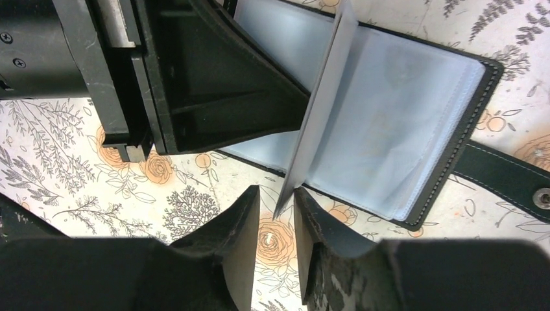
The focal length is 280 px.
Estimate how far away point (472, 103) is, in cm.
15.3
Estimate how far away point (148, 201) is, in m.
0.229
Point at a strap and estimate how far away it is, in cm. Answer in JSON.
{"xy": [512, 178], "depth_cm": 15.5}
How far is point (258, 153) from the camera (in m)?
0.193
